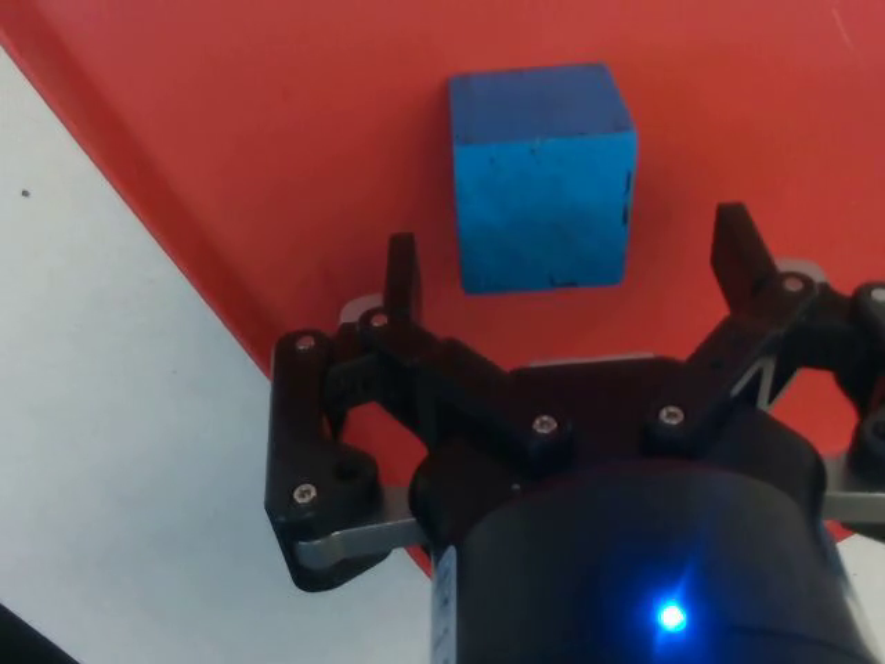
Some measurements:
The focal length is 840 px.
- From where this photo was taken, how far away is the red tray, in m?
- approximately 0.273 m
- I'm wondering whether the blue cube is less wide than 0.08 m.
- yes
